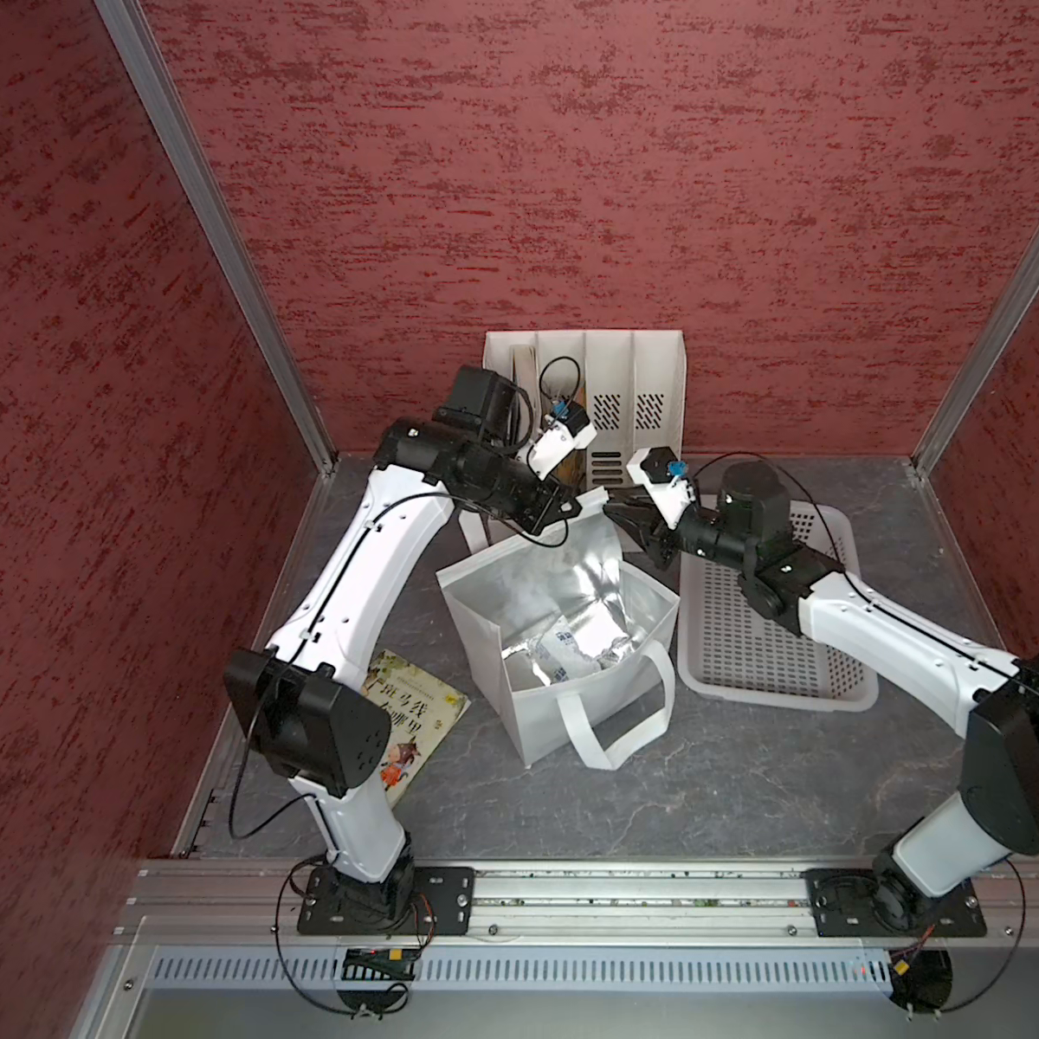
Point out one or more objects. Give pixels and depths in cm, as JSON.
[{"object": "aluminium base rail", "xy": [571, 951], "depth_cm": 74.8}, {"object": "colourful children's picture book", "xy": [422, 711], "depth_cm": 90.3}]
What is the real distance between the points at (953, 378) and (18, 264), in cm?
130.8
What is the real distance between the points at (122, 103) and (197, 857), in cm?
91.9
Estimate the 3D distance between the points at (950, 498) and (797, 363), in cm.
41.3
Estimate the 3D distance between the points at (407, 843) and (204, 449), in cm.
60.7
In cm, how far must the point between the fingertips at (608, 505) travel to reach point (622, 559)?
7.1
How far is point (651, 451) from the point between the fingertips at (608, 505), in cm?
12.9
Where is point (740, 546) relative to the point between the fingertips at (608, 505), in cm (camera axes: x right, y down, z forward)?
14.1, 4.6, -10.8
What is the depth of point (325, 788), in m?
0.50
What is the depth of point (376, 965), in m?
0.73
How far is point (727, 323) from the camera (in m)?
1.04
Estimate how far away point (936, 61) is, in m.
0.76
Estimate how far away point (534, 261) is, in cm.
95.4
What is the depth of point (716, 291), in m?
0.98
